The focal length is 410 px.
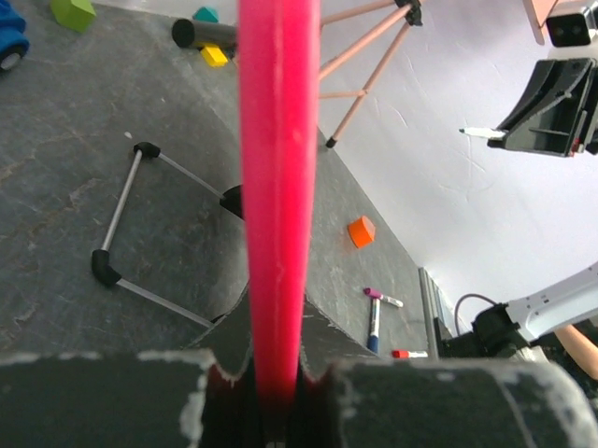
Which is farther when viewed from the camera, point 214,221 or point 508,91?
point 508,91

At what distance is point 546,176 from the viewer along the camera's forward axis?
942mm

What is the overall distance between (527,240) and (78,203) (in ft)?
3.36

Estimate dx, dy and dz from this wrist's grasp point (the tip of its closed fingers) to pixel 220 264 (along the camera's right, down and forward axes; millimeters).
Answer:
(-64, 19, 223)

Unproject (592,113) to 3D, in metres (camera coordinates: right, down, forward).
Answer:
(0.311, -0.117, 0.437)

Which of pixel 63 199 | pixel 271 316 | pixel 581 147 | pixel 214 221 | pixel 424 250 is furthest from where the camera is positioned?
pixel 424 250

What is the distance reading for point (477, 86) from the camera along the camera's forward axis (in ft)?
2.92

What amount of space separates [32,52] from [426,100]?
797 mm

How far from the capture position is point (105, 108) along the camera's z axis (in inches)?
13.75

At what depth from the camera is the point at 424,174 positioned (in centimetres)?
98.4

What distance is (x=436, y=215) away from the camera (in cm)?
101.9

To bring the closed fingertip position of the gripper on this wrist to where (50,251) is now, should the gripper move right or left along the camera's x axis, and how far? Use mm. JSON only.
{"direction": "left", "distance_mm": 142}

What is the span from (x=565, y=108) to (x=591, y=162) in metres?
0.60

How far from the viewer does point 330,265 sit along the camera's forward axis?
0.58 meters

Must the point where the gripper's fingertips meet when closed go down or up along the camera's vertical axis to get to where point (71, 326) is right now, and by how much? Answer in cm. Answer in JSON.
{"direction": "down", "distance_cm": 4.0}

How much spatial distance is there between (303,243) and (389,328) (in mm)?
629

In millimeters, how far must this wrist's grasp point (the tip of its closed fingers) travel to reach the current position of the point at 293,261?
95

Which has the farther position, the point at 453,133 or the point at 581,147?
the point at 453,133

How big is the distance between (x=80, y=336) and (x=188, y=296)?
3.82 inches

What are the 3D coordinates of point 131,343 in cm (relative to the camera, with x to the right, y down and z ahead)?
(-10.6, 7.6, 25.1)

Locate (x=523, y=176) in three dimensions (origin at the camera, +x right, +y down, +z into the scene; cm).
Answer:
(51.7, -10.9, 94.9)

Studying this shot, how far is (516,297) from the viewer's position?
1072mm

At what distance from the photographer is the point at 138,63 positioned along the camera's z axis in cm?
43.6

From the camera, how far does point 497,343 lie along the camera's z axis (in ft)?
2.45

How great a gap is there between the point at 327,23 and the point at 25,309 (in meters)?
0.79

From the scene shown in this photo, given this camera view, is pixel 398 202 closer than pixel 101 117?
No

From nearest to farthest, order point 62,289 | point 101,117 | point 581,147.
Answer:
point 62,289, point 101,117, point 581,147
